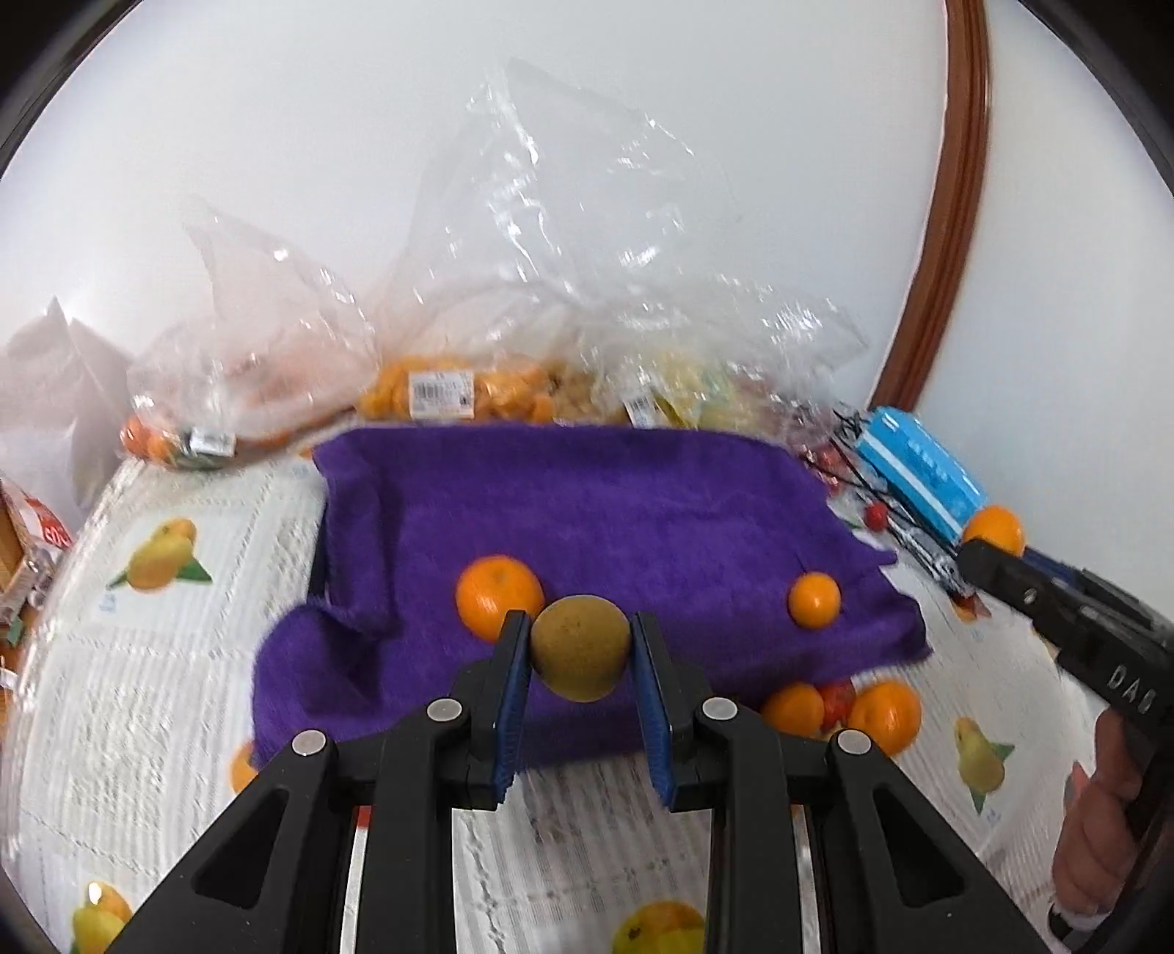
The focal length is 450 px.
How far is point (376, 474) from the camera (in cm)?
25.0
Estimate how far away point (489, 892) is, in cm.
11.9
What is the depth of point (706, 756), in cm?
7.1
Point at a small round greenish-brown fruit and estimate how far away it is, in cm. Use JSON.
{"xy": [580, 641], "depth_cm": 10.5}
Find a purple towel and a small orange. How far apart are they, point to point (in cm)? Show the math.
Purple towel: at (695, 528), depth ≈ 30.2 cm
Small orange: at (499, 584), depth ≈ 19.6 cm
Difference across the image ≈ 11.7 cm
Depth difference = 30.2 − 19.6 = 10.6 cm
Distance = √(difference across the image² + depth difference²) = √(11.7² + 10.6²) = 15.8 cm
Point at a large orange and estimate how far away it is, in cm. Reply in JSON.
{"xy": [886, 710], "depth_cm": 16.9}
